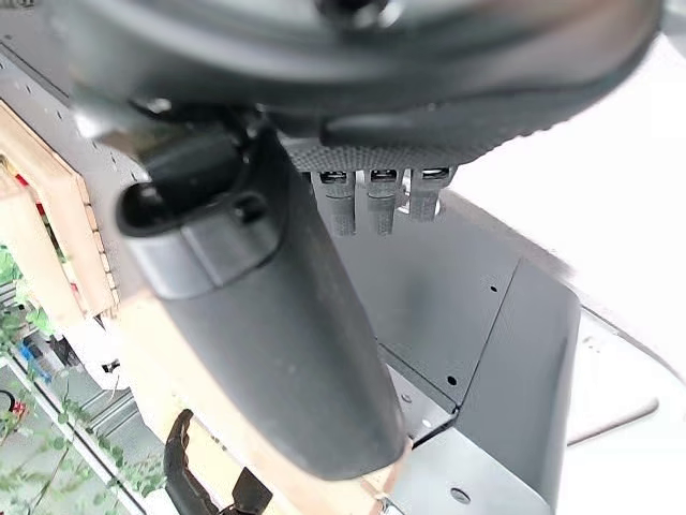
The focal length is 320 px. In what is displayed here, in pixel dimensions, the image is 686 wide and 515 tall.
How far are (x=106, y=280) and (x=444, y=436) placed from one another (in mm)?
763

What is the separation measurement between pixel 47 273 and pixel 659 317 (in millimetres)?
1088

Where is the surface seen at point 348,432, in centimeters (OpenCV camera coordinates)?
(0.3, 4.1, 8.0)

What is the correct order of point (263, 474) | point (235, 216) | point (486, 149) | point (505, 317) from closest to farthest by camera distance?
point (235, 216), point (486, 149), point (263, 474), point (505, 317)

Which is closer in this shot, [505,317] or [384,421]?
[384,421]

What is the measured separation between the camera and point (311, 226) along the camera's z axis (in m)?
0.065

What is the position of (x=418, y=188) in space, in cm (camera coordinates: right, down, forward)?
(3.6, -3.6, 14.6)

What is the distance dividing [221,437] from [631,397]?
2.494 ft

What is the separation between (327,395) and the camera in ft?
0.239

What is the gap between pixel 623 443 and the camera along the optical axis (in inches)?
26.05

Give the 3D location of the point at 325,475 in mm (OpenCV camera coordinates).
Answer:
(-4, 57, 87)

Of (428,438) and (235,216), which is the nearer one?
(235,216)

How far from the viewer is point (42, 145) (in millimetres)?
614

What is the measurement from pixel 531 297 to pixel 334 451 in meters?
0.537

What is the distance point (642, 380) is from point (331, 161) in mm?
775

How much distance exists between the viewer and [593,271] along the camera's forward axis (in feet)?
1.779

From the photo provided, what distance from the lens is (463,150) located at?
0.242 feet

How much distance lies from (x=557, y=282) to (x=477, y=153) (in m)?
0.611

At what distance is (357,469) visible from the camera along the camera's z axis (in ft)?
0.287

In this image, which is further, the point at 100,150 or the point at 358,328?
the point at 100,150

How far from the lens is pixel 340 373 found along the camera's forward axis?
0.241 feet

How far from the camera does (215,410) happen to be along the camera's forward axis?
35.9cm

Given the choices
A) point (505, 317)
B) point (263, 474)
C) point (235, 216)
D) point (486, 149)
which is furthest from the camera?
point (505, 317)
